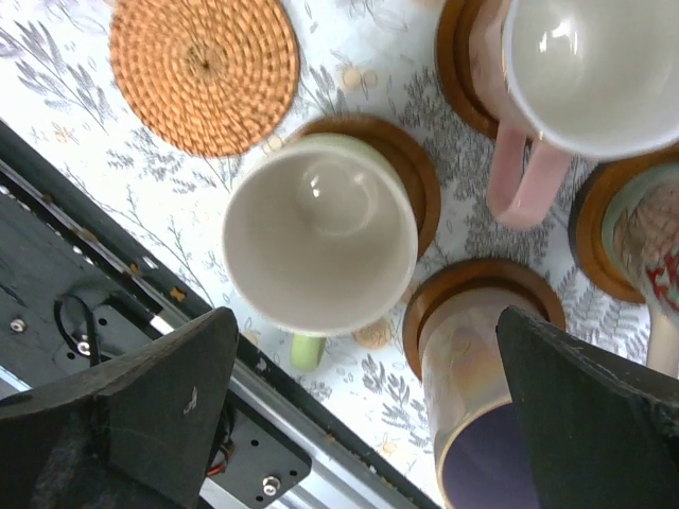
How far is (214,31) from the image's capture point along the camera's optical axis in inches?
10.33

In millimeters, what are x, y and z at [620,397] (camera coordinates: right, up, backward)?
(47, -24, -74)

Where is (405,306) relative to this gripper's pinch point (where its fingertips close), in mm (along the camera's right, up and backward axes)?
(37, -16, -165)

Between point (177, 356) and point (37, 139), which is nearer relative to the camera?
point (177, 356)

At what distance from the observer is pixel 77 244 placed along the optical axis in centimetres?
32.2

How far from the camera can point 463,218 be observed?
0.291 m

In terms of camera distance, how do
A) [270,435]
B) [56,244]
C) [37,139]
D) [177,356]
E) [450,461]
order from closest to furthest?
[177,356] → [450,461] → [37,139] → [56,244] → [270,435]

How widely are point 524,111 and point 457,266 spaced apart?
0.155 metres

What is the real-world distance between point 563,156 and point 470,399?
111 mm

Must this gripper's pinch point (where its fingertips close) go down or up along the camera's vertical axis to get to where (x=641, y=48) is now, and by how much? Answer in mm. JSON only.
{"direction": "up", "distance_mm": 92}

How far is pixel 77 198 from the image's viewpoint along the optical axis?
321mm

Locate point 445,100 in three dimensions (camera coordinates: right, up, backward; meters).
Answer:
(0.062, 0.091, -0.268)

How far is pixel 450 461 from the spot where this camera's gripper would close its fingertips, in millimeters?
95

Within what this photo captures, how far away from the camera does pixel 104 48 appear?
0.276 metres

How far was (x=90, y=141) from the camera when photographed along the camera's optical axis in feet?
0.967

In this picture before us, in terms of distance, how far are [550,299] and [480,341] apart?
0.286ft

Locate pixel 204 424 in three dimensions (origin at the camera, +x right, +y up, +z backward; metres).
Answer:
(-0.035, -0.045, -0.121)

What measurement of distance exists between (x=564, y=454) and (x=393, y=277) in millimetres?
113

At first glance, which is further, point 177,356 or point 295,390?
point 295,390

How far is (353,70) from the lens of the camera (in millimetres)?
267

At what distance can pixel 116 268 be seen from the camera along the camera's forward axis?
33.5cm

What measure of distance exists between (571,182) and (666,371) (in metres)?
0.121

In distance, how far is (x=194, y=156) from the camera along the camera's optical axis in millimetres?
292

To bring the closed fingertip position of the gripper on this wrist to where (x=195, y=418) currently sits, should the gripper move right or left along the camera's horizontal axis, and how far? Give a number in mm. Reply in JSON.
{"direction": "left", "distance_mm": 45}

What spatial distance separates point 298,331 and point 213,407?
73 mm

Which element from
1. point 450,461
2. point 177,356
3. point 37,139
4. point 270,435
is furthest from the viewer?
point 270,435
